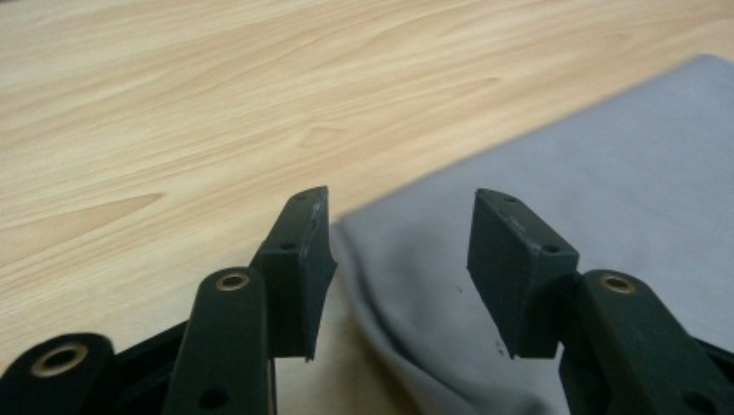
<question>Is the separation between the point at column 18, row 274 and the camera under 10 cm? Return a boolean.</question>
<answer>false</answer>
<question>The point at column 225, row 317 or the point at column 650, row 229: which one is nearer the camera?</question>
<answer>The point at column 225, row 317 is closer.</answer>
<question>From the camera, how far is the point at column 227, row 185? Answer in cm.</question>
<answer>It's about 16.4 cm away.</answer>
